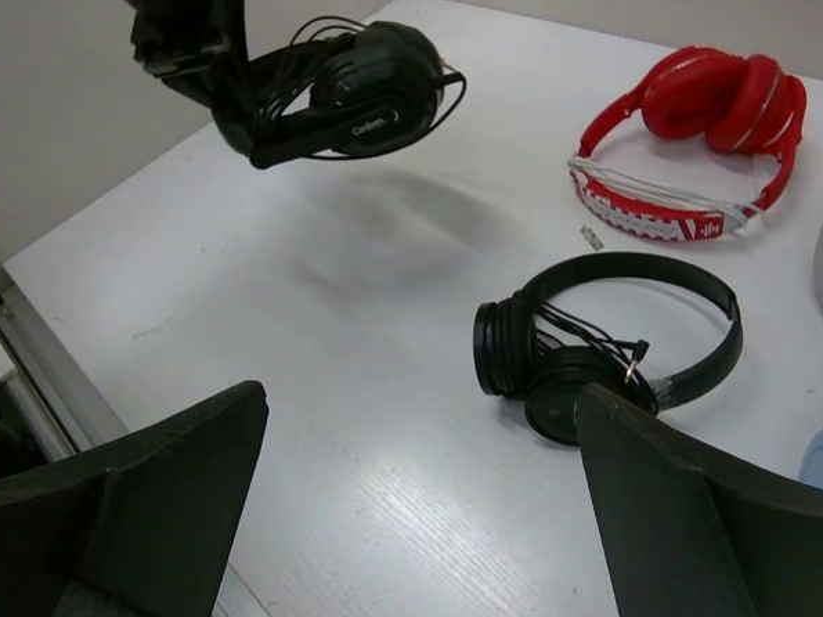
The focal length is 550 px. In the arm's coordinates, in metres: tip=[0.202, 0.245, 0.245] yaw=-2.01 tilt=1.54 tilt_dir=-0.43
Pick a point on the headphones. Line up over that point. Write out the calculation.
Headphones: pixel (352, 103)
Going straight down, the gripper lands at: (512, 590)
Gap right in the picture ≈ -0.069 m
Gap up in the picture ≈ 0.271 m
Picture right, in the arm's axes = (cos(yaw), sin(yaw)) = (cos(-2.01), sin(-2.01)) = (-0.425, -0.905)
Picture up, in the arm's axes = (-sin(yaw), cos(yaw)) = (0.905, -0.425)
Move = gap right × picture right + gap up × picture up = -0.069 × (-0.425, -0.905) + 0.271 × (0.905, -0.425) = (0.275, -0.053) m
Target = tip + move = (0.202, 0.245) + (0.275, -0.053) = (0.477, 0.192) m
Length of the move = √(0.275² + (-0.053)²) = 0.280 m
Already lined up (within 0.02 m)? 0.280 ≥ 0.02, so no
